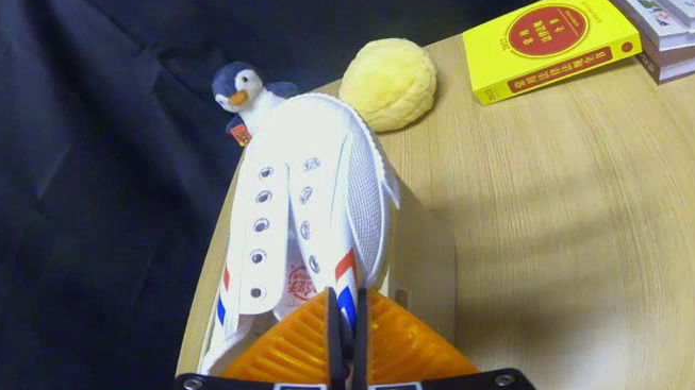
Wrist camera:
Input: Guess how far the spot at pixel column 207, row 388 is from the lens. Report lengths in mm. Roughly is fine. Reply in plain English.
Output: It's roughly 71 mm from the lens.
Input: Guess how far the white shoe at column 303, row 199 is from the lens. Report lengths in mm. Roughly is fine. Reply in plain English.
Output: It's roughly 167 mm from the lens.
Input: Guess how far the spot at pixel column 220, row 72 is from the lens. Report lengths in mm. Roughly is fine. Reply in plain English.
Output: It's roughly 587 mm from the lens.
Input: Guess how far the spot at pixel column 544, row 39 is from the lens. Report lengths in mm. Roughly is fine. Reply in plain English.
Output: It's roughly 406 mm from the lens.
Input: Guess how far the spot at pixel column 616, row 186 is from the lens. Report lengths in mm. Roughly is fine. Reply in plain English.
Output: It's roughly 306 mm from the lens.
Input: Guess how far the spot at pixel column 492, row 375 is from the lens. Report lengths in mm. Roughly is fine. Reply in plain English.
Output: It's roughly 75 mm from the lens.
